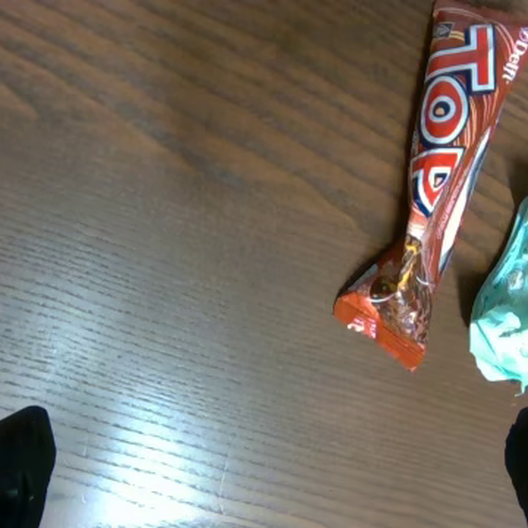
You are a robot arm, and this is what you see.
The straight-line distance between the gripper tips and the snack bag near [483, 43] is 20 cm.
